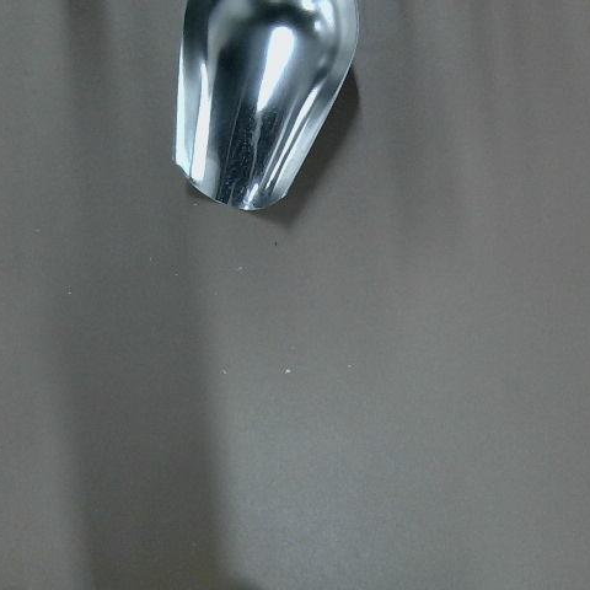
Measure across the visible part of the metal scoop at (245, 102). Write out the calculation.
True span ≈ 8.9 cm
Opposite edges: (176, 98), (330, 107)
Span in pixels = √((330 − 176)² + (107 − 98)²) = 154 px
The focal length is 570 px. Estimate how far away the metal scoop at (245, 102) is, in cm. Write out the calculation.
Depth = focal length × true span / span in pixels = 570 × 8.9 / 154 = 32.9 cm
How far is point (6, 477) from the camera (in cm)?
35.1
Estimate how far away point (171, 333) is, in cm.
35.1
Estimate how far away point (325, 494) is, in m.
0.35
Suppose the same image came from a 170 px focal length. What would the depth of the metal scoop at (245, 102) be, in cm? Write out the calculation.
Depth = focal length × true span / span in pixels = 170 × 8.9 / 154 = 9.8 cm
